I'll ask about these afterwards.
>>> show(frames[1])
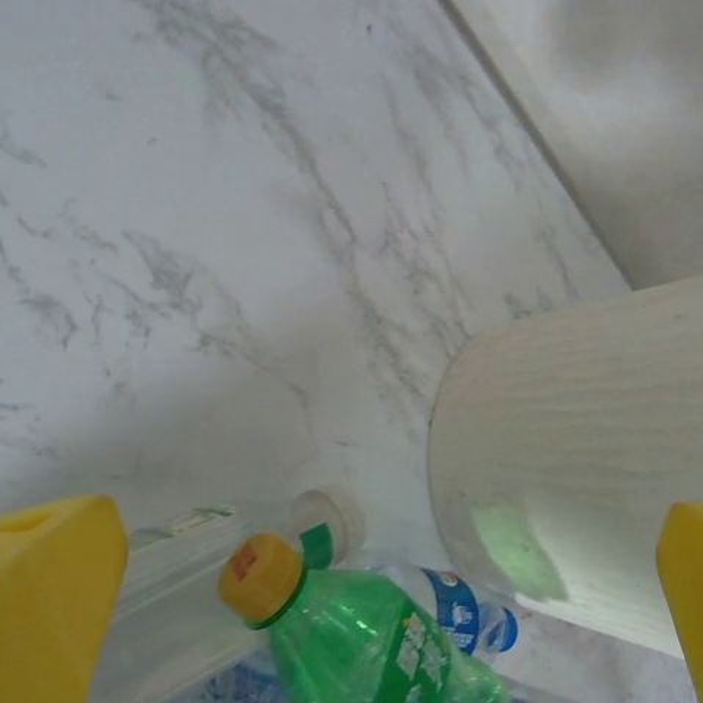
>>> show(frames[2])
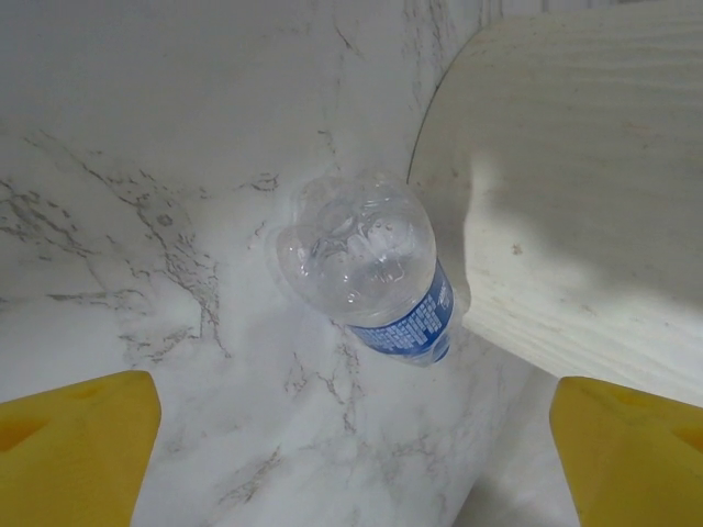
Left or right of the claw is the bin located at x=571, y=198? Right.
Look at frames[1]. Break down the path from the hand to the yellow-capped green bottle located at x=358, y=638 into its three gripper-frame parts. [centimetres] Left: 1.2 centimetres / down: 13.1 centimetres / forward: 6.7 centimetres.
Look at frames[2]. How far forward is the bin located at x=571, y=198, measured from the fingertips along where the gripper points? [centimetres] 11.3 centimetres.
